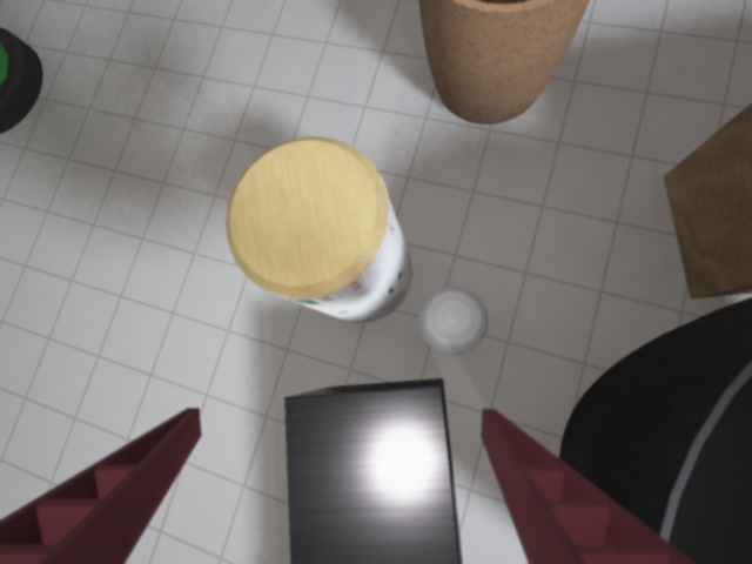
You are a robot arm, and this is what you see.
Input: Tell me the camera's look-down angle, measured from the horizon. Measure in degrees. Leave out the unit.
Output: 76
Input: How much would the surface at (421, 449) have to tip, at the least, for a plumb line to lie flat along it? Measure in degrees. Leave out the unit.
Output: 90
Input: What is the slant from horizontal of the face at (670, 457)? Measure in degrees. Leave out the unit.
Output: 89
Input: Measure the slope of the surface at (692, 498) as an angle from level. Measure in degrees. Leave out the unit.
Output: 0
